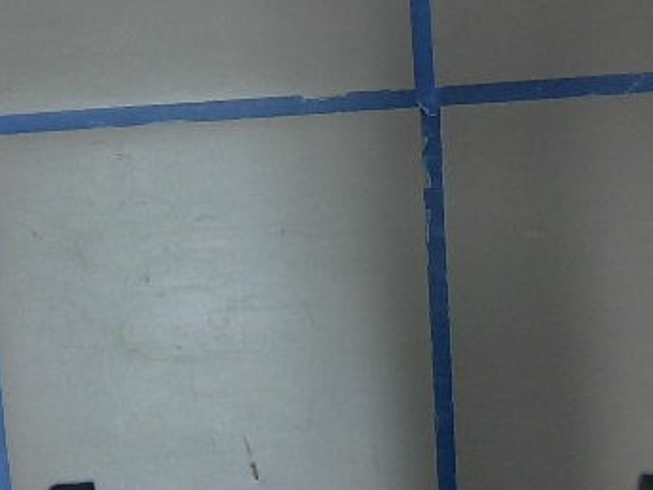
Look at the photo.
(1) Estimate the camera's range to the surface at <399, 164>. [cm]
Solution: 45.2cm
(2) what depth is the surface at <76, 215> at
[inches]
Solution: 18.0in
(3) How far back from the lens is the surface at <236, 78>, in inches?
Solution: 17.5in
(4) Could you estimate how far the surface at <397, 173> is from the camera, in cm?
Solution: 45.3cm
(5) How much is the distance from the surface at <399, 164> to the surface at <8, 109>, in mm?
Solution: 204mm
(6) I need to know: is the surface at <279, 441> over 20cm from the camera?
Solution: yes
